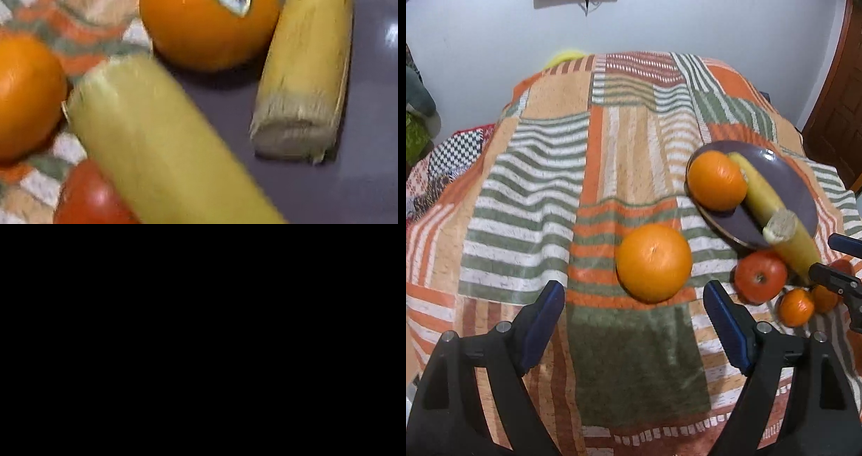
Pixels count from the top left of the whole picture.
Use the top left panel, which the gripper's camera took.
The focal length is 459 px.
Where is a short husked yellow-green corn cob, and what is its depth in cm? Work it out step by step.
Position in the image: (305, 62)
Opposite edges: (267, 53), (348, 69)
Size in pixels = sqrt((348 - 267)^2 + (69 - 53)^2) = 83 px
Actual size: about 3.5 cm
Depth = focal length * actual size / size in pixels = 459 * 3.5 / 83 = 19.4 cm
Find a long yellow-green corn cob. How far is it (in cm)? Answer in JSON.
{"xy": [202, 201], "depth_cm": 12.5}
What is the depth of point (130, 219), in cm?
14.6
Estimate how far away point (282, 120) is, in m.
0.17
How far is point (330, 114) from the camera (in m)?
0.17
